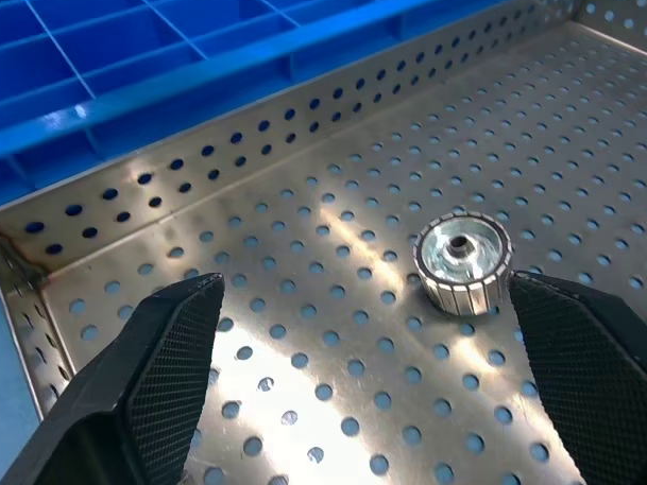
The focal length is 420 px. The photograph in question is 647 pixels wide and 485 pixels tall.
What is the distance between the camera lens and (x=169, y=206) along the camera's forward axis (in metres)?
0.218

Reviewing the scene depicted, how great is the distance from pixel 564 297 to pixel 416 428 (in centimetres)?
10.3

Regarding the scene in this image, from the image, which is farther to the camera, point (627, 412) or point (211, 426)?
point (211, 426)

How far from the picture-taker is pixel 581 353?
74 mm

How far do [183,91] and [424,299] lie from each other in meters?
0.145

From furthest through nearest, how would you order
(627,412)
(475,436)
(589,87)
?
(589,87)
(475,436)
(627,412)

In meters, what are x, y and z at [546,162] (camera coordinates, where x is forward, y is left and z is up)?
(0.255, -0.136, 0.049)

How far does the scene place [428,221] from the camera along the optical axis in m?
0.226

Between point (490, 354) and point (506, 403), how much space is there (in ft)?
0.069

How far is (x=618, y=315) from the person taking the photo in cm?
7.1

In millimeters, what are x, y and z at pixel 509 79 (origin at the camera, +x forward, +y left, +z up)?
(307, -137, 121)

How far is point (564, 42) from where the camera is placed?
13.34 inches

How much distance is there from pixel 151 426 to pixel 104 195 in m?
0.156

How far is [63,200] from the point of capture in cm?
17.6

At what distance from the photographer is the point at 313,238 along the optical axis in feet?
0.713

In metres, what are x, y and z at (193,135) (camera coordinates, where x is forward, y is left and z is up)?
(0.198, 0.061, 0.051)

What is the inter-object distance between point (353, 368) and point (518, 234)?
116mm

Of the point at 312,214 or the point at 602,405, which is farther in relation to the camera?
the point at 312,214

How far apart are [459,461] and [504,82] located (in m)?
0.262

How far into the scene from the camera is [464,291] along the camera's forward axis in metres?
0.169

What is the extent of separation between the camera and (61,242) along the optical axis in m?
0.190

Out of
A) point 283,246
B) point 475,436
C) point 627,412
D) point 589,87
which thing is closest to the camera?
point 627,412

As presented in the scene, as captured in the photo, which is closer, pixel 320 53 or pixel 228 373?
pixel 228 373
